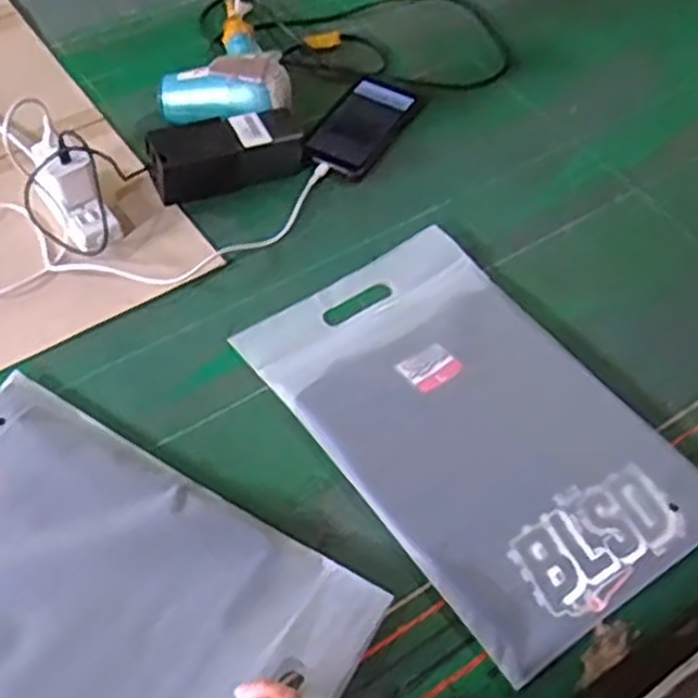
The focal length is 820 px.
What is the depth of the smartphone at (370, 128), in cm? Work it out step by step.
Opposite edges: (402, 88), (336, 171)
Real span parallel to the image plane ≈ 11.8 cm
Span in pixels = √((402 − 336)² + (171 − 88)²) = 106 px
Distance = focal length × real span / span in pixels = 820 × 11.8 / 106 = 91.3 cm
